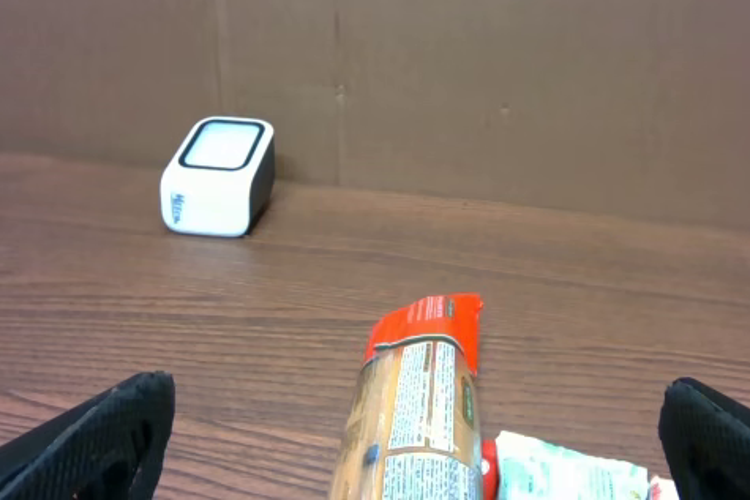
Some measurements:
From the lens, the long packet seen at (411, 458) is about 21.0 cm away.
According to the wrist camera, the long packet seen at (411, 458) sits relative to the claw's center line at 10.7 cm down.
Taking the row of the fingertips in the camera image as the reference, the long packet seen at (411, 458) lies below it.
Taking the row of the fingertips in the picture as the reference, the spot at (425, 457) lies below it.
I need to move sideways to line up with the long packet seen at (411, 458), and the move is 0.3 cm to the left.
